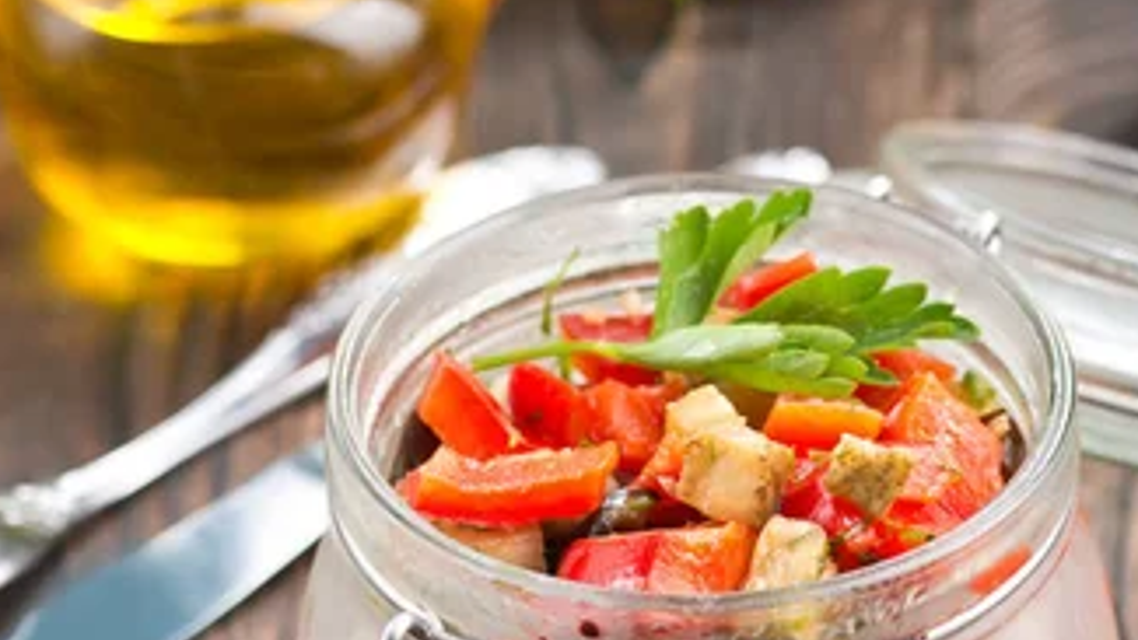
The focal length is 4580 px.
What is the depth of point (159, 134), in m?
0.73
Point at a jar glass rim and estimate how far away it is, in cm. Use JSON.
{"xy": [747, 599], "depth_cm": 53.3}
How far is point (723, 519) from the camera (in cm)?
55.4
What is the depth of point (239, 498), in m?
0.68
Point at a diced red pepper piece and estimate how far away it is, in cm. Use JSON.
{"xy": [512, 484], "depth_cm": 56.3}
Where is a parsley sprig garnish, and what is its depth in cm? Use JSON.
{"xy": [779, 326], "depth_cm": 56.7}
